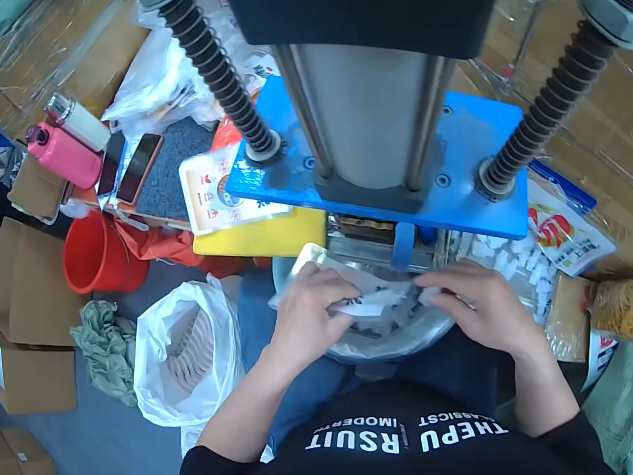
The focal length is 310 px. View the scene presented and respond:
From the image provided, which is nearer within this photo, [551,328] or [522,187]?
[522,187]

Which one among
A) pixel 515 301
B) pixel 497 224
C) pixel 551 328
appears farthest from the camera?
pixel 551 328

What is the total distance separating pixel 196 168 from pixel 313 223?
20.0cm

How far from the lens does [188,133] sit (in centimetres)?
56.5

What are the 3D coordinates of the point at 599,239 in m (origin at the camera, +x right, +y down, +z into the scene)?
(0.330, 0.007, 0.247)

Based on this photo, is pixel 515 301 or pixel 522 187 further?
pixel 515 301

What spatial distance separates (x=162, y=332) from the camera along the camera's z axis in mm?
759

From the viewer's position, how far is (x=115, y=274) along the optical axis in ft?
3.41

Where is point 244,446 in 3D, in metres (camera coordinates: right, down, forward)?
(-0.092, 0.242, 0.292)

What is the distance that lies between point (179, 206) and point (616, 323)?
693 mm

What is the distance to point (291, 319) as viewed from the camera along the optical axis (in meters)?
0.30

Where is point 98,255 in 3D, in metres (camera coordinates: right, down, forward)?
(-0.888, 0.080, 1.009)

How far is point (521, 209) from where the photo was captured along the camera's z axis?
189mm

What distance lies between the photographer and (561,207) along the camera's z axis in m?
0.26

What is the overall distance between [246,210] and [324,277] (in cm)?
19.2

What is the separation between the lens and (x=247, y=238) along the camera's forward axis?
44.9cm

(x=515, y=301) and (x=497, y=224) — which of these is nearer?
(x=497, y=224)

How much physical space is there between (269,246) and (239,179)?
214 mm

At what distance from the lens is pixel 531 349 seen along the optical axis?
228 mm

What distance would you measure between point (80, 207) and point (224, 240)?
1016 mm

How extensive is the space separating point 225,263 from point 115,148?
52.3 cm

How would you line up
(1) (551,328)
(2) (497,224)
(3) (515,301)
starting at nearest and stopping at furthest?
1. (2) (497,224)
2. (3) (515,301)
3. (1) (551,328)

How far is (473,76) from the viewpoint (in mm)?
273
